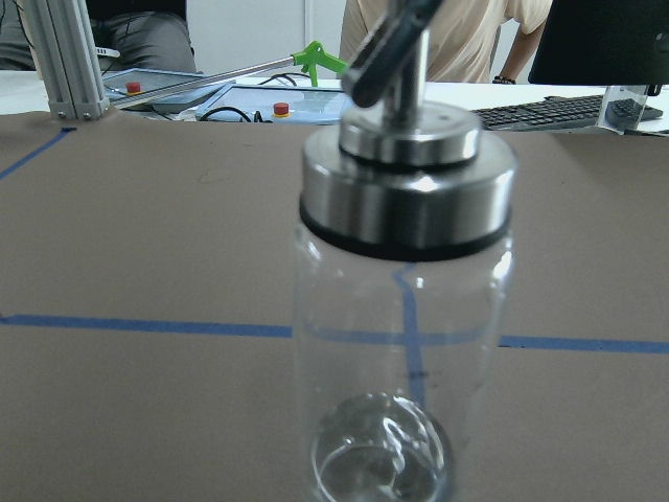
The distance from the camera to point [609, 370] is 11.1 inches.
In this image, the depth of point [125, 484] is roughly 8.5 inches.
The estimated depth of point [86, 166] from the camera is 19.9 inches.
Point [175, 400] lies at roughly 10.1 inches from the camera.
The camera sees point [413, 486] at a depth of 8.6 inches.
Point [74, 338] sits 11.5 inches from the camera.
